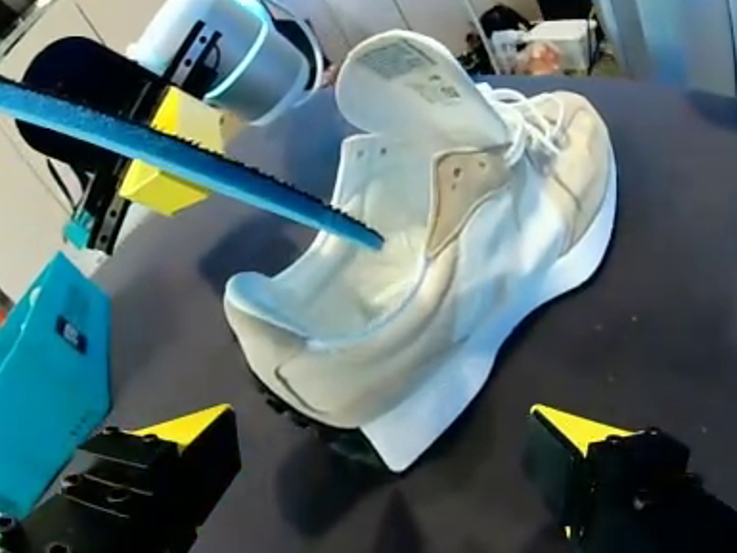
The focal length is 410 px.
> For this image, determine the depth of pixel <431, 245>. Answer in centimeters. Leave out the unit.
16.3
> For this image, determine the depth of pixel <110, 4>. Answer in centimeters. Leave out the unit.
143.3
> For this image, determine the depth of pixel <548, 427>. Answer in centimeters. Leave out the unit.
9.2
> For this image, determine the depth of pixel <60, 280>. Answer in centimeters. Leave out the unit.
50.9
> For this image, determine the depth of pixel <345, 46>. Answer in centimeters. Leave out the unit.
206.9
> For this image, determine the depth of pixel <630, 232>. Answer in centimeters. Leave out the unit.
22.1
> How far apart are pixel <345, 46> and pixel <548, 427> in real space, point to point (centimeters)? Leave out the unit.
240.7
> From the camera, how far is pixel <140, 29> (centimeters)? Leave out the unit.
158.7
